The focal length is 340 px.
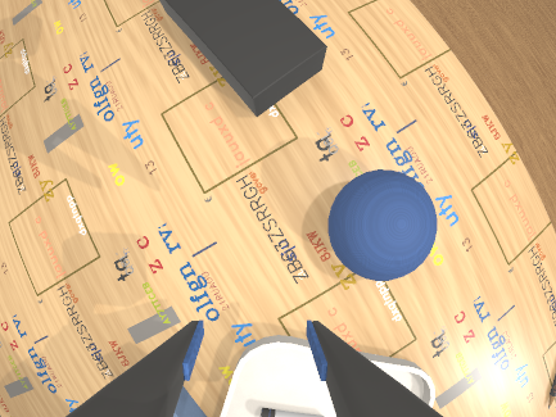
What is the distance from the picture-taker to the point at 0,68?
0.891ft

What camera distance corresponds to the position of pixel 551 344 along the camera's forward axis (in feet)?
0.81

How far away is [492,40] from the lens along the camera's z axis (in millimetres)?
1050

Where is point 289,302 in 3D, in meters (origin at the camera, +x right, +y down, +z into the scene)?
(0.009, 0.071, 0.255)

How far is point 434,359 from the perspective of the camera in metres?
0.25

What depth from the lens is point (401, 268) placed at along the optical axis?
0.20 meters

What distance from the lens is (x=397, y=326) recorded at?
0.828 ft

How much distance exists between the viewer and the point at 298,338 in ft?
0.83

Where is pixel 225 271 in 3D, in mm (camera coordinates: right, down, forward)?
(-40, 48, 257)

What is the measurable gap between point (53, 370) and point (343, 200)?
30.0 cm

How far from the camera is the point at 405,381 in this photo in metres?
0.25

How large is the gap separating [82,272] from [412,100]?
31.6 cm

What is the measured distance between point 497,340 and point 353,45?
0.957 ft

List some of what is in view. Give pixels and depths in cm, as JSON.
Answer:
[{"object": "ball", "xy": [383, 225], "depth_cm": 18.6}]

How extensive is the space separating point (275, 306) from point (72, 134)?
0.23 m
